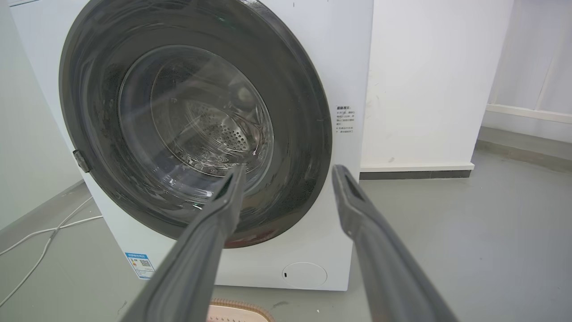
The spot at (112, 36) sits 33.0 cm from the camera.
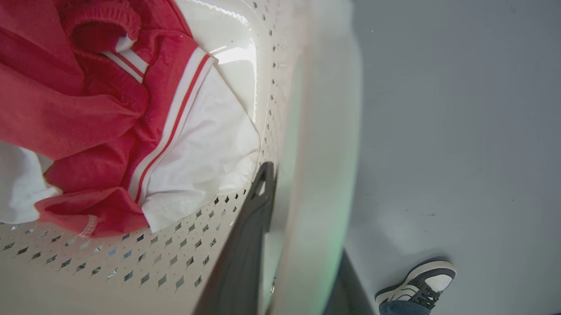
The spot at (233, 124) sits 21.0 cm from the camera.
